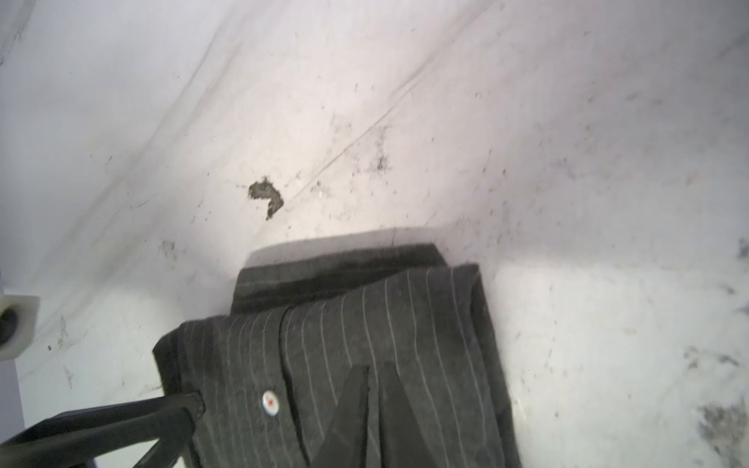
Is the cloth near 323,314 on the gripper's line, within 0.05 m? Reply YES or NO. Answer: YES.
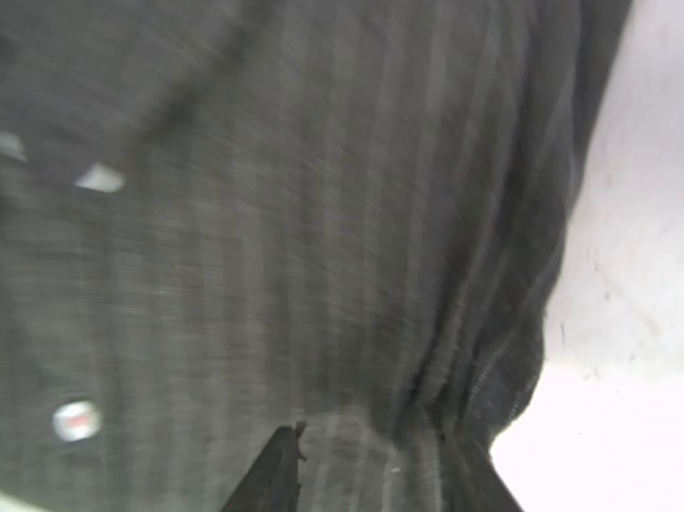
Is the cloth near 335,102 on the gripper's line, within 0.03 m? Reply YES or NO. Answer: NO.
